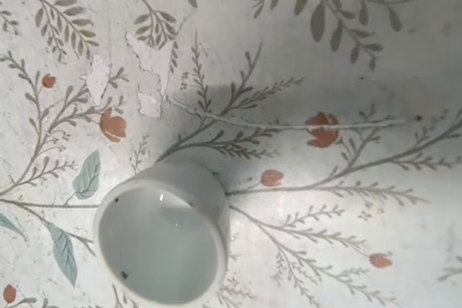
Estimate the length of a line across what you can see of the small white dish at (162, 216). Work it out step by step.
Physical span ≈ 4.5 cm
Edge pixels: (94, 234), (228, 234)
Span in the image = 228 − 94 = 134 px
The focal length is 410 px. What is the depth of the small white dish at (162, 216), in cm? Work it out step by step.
Distance from the camera = focal length × physical span / span in the image = 410 × 4.5 / 134 = 13.8 cm
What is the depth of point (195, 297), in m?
0.130
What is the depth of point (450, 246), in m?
0.140
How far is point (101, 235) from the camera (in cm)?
13.5
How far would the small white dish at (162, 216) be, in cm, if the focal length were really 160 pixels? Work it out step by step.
Distance from the camera = focal length × physical span / span in the image = 160 × 4.5 / 134 = 5.4 cm
